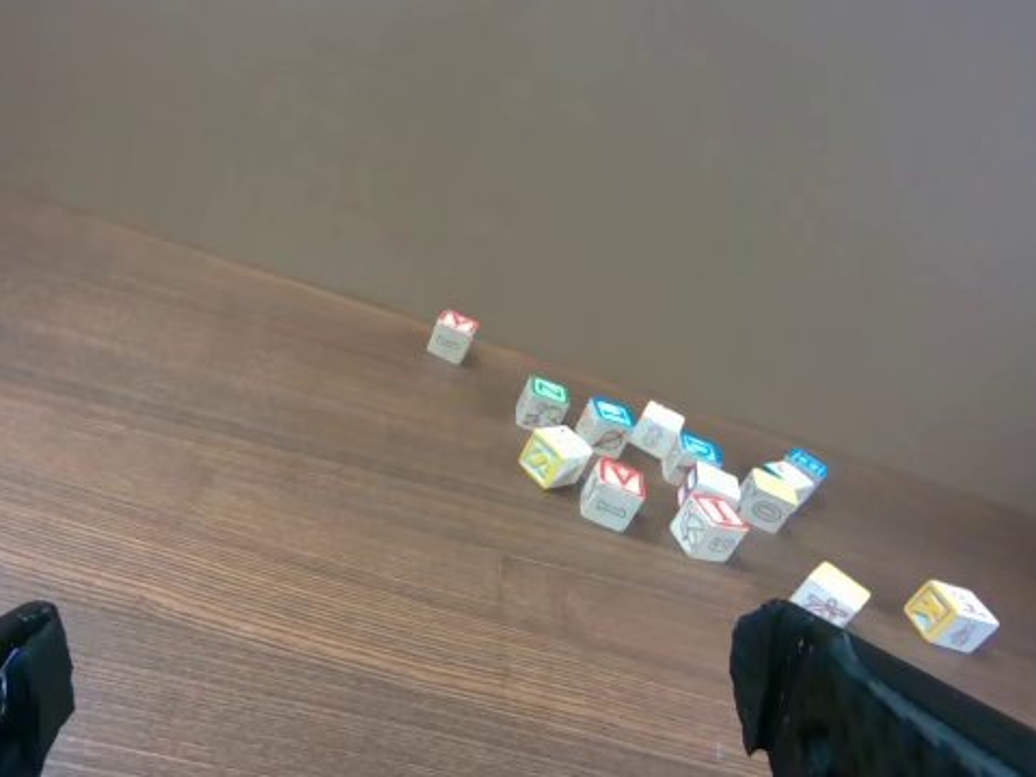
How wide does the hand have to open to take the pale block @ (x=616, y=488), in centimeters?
3.4 cm
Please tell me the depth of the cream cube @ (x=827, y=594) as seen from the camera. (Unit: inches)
16.0 in
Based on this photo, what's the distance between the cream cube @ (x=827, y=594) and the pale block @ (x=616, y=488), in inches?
5.3 in
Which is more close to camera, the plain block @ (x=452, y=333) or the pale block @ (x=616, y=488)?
The pale block
